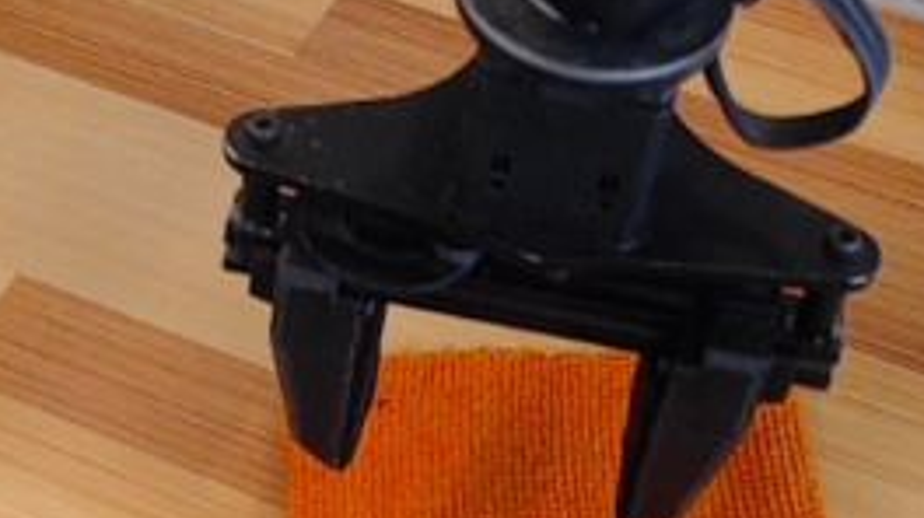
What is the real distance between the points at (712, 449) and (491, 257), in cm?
4.8
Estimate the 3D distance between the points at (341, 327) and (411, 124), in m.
0.034
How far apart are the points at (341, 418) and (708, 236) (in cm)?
7.2
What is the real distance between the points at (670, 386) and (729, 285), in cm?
1.9
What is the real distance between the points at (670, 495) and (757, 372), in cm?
3.7
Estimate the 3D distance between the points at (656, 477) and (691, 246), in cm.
5.0
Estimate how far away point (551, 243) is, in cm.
32.4
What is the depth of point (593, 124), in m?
0.305
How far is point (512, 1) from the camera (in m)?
0.292
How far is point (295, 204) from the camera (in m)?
0.339
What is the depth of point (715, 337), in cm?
33.3
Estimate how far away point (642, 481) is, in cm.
35.8
